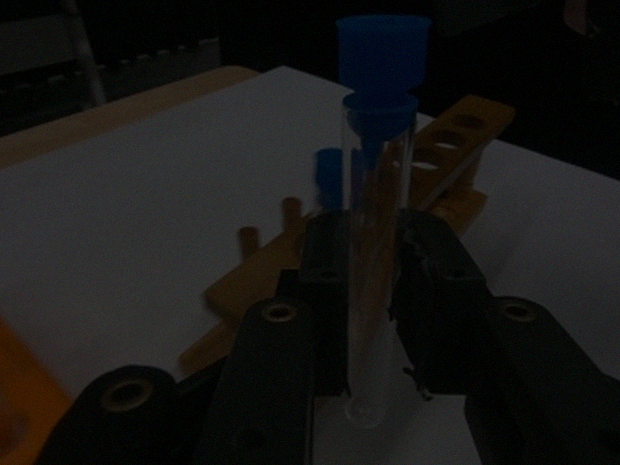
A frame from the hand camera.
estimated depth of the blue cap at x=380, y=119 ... 6 cm
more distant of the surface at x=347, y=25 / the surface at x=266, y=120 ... the surface at x=266, y=120
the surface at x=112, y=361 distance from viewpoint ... 22 cm
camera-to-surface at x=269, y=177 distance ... 36 cm
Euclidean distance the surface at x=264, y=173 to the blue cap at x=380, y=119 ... 30 cm
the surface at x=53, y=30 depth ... 152 cm
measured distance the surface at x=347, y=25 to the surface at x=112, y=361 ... 22 cm
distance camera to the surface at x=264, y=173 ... 36 cm
